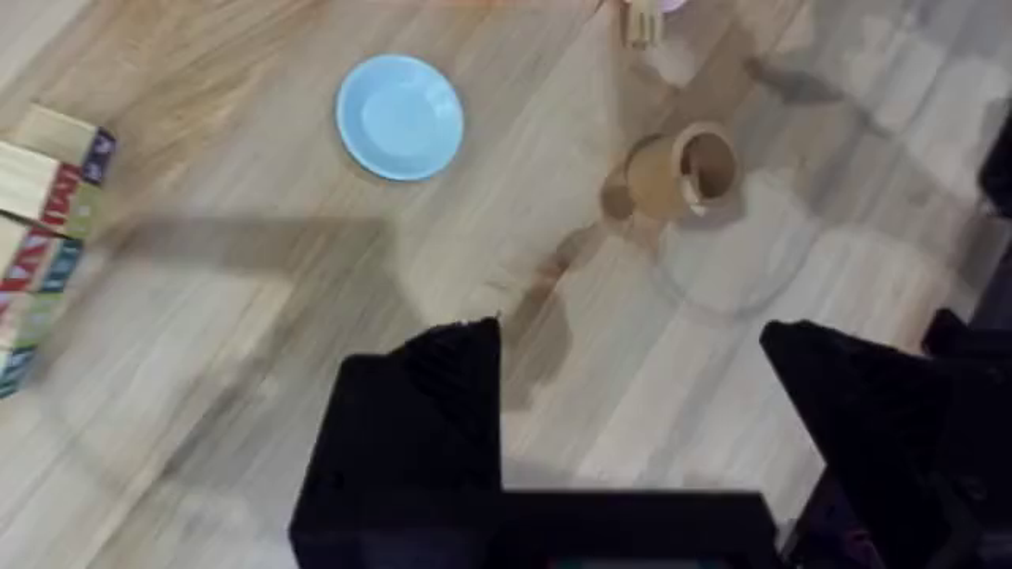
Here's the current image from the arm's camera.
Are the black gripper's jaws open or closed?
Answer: Open
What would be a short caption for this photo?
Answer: Gripper above a wooden tabletop
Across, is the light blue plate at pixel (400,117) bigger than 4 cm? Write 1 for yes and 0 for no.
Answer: 1
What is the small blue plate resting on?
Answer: The blue plate is resting on a light wood-grain surface.
